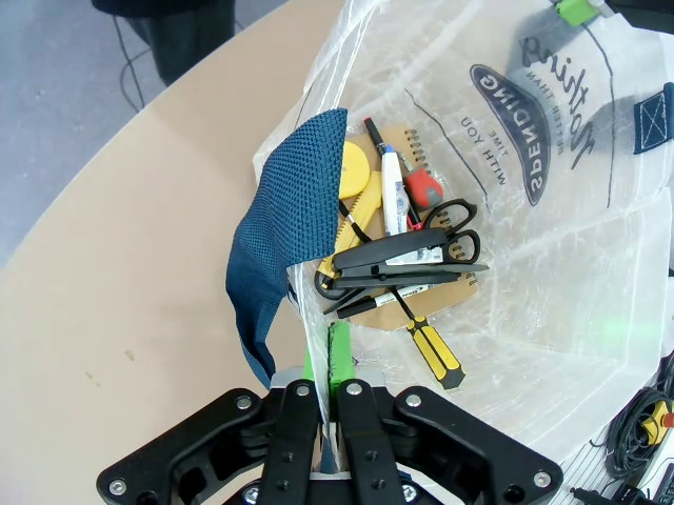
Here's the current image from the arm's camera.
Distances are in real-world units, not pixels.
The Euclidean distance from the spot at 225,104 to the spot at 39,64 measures 1.369 m.
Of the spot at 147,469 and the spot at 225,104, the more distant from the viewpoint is the spot at 225,104.
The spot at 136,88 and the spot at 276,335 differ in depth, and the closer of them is the spot at 276,335.
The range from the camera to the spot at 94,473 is 0.326 m.
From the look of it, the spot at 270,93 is 0.415 m from the camera.
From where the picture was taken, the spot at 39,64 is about 1.061 m away.
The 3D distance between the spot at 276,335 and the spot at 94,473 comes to 0.274 m.
